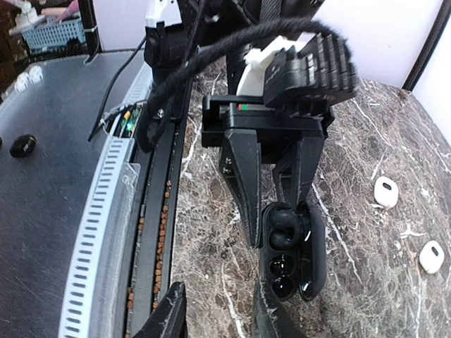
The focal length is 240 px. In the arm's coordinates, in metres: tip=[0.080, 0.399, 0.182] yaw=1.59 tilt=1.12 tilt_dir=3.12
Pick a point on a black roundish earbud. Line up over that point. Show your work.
Black roundish earbud: at (285, 222)
Going straight down, the gripper lands at: (205, 316)
Gap right in the image ≈ 0.042 m
Gap up in the image ≈ 0.044 m
Image right, in the arm's axes = (cos(yaw), sin(yaw)) = (cos(1.59), sin(1.59)) = (-0.019, 1.000)
Image up, in the arm's axes = (-sin(yaw), cos(yaw)) = (-1.000, -0.019)
Move = gap right × image right + gap up × image up = 0.042 × (-0.019, 1.000) + 0.044 × (-1.000, -0.019) = (-0.045, 0.041) m
Target = tip + move = (0.080, 0.399) + (-0.045, 0.041) = (0.035, 0.440) m
Distance to move = √((-0.045)² + 0.041²) = 0.061 m
Lined up already (within 0.02 m)? 0.061 ≥ 0.02, so no
